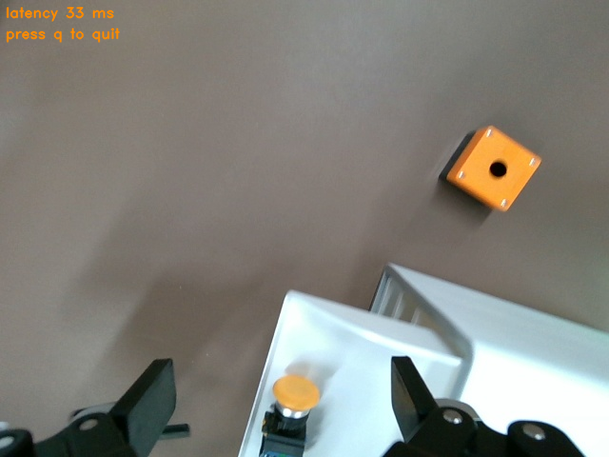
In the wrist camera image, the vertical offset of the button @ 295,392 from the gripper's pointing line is 9 centimetres down.
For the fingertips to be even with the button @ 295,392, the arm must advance 12 centimetres.
